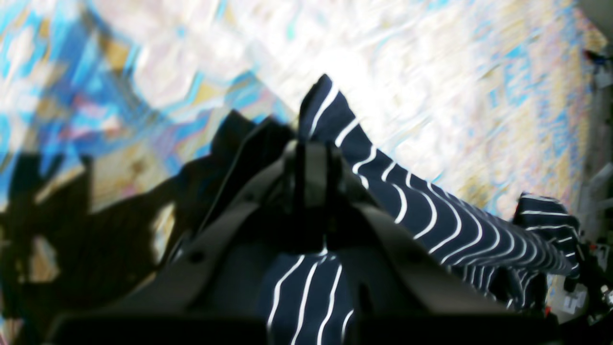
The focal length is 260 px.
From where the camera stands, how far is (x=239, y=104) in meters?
0.166

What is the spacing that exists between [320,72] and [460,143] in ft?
0.688

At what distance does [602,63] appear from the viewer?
0.616m

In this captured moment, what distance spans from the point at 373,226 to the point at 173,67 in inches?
5.50

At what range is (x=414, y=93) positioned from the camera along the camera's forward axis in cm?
25.7

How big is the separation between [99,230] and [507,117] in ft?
1.527

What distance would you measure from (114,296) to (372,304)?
5.83 inches

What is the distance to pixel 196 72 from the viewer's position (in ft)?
0.496

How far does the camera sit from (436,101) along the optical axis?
10.86 inches

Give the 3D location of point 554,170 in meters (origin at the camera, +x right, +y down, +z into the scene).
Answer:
(0.472, -0.009, 0.499)

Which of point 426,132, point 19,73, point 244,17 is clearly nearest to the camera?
point 19,73

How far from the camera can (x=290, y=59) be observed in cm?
18.2

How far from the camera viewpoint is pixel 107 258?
14.0 cm

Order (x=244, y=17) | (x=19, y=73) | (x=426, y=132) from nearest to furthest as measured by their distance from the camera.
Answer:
(x=19, y=73), (x=244, y=17), (x=426, y=132)

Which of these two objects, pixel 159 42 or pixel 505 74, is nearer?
pixel 159 42

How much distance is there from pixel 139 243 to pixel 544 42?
601 mm

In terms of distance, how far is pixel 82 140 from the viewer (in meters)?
0.129

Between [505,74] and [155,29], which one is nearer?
[155,29]

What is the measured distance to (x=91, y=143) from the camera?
13.1 centimetres

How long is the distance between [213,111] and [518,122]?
43.6cm

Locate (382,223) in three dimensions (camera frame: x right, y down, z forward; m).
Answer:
(0.021, 0.014, 0.076)

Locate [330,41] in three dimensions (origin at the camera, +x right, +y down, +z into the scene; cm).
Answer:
(1.5, -10.2, 19.9)

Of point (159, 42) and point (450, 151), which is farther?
point (450, 151)
